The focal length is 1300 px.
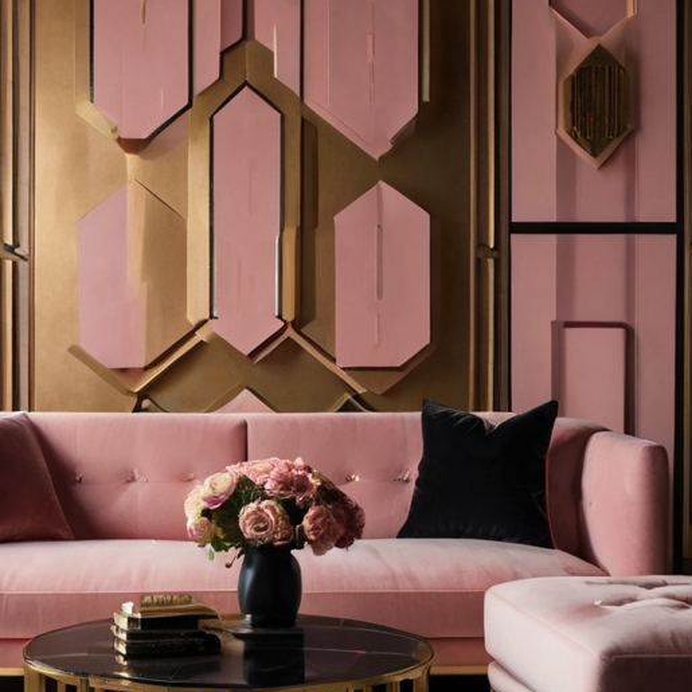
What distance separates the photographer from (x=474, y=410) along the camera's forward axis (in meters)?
5.17

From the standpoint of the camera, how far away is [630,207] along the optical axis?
5.18 meters

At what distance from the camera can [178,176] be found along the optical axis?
5.09 metres

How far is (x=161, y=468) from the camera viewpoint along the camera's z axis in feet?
13.1

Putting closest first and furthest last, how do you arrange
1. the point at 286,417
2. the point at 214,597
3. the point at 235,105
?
the point at 214,597
the point at 286,417
the point at 235,105

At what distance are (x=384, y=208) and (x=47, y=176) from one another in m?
1.33

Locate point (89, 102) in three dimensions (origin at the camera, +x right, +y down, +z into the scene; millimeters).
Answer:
(-1006, -953, 5074)

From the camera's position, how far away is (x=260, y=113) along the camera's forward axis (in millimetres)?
5086

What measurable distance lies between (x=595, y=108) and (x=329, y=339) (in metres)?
1.39

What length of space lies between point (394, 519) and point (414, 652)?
131 centimetres

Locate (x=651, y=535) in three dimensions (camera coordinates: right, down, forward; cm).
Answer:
(81, 50, 350)

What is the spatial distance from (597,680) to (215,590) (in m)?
1.30

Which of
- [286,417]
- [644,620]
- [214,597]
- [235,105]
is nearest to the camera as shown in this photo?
[644,620]

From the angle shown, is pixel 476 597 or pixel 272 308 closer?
pixel 476 597

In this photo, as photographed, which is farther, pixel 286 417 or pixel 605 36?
pixel 605 36

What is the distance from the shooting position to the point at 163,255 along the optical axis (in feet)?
16.7

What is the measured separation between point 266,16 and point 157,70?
1.56 ft

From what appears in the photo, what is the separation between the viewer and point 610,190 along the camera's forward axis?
17.0 feet

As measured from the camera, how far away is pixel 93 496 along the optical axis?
13.0 ft

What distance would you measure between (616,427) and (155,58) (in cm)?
232

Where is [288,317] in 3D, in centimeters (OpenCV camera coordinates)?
(-23, -11, 508)

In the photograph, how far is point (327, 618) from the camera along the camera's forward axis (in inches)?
117
